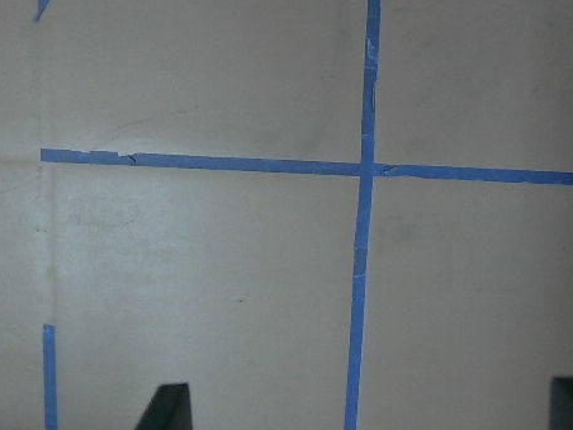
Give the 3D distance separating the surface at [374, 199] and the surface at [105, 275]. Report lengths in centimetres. 22 cm
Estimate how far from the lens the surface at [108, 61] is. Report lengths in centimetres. 44 cm
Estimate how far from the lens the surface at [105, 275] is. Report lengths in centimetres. 48 cm
